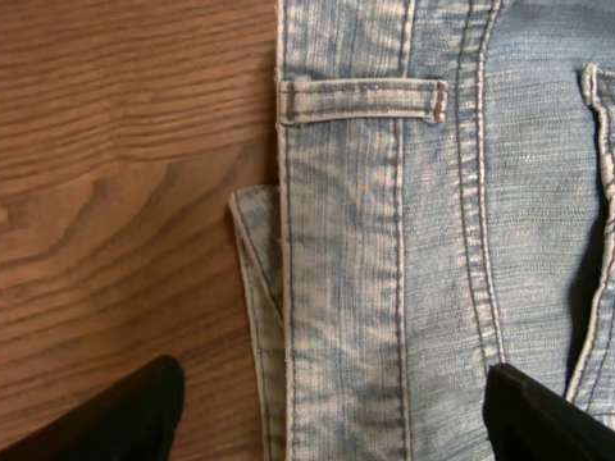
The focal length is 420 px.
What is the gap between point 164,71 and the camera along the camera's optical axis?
17.5 cm

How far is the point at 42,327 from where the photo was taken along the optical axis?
17.2 cm

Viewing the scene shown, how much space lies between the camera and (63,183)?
0.173 meters

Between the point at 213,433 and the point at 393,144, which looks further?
the point at 213,433

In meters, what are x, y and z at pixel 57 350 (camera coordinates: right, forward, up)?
(-0.100, 0.172, -0.048)

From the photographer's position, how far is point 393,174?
0.135 m

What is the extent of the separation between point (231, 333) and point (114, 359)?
47 mm

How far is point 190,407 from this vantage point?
0.567ft

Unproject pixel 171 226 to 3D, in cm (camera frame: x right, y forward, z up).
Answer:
(-5.5, 17.4, 0.2)

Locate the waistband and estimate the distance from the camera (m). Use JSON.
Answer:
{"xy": [349, 256], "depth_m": 0.139}

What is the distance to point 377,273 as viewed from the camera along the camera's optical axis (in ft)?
0.456

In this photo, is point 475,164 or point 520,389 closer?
point 520,389

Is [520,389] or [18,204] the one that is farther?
[18,204]

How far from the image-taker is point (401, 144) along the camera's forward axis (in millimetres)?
134

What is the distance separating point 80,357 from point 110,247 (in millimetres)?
46

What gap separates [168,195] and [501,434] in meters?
0.144

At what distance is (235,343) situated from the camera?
0.570ft

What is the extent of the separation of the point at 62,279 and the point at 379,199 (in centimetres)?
13.1
